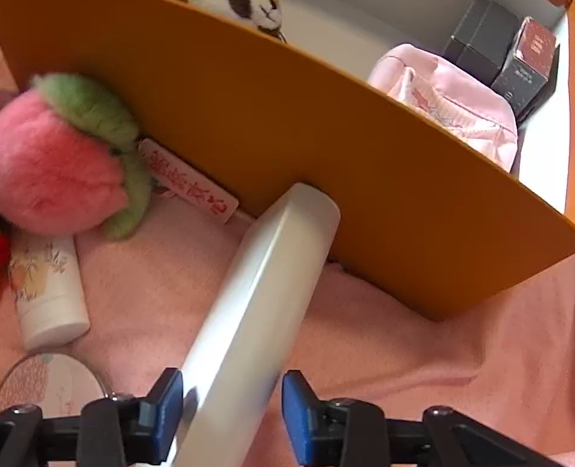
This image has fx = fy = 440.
[request] Looking at this photo, is the surface at x=553, y=412 or the surface at x=143, y=448 farther from where the picture was taken? Answer in a sentence.
[reply] Between the surface at x=553, y=412 and the surface at x=143, y=448, the one lying at greater depth is the surface at x=553, y=412.
[request] Estimate the distance between the camera and the surface at x=322, y=154. Answer in a sentence.
[reply] The estimated depth of the surface at x=322, y=154 from the camera is 16.9 centimeters.
[request] Depth estimate for the surface at x=351, y=373, please. Answer in a sentence.
[reply] In camera coordinates, the surface at x=351, y=373 has a depth of 19.7 centimeters.
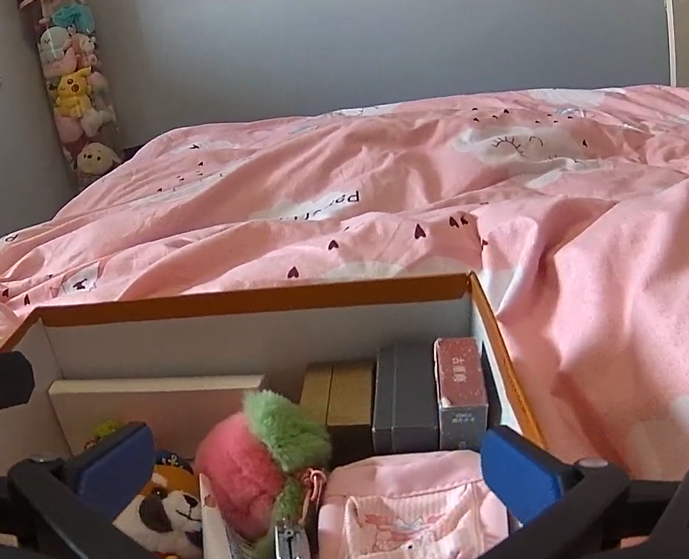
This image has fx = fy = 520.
[request] Looking at this photo, is the surface at x=175, y=458 or the surface at x=598, y=8 farther from where the picture was taken? Answer in a sentence.
[reply] Between the surface at x=175, y=458 and the surface at x=598, y=8, the one lying at greater depth is the surface at x=598, y=8.
[request] Estimate the distance between the camera and the surface at x=201, y=379. Answer in a sentence.
[reply] The estimated depth of the surface at x=201, y=379 from the camera is 33.1 centimeters.
[request] Depth estimate for the surface at x=554, y=551, please. Answer in a sentence.
[reply] In camera coordinates, the surface at x=554, y=551 has a depth of 6.1 centimeters.
